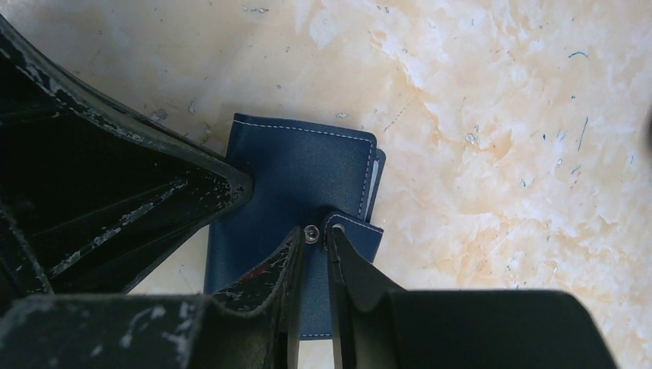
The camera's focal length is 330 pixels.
| the blue wallet at (313, 163) lateral displacement from the fingertips | 0.2 cm left |
| the silver snap at (313, 234) ahead of fingertips along the tool axis | 0.7 cm |
| forward reach from the jaw tips to the blue wallet at (313, 163) | 3.2 cm |
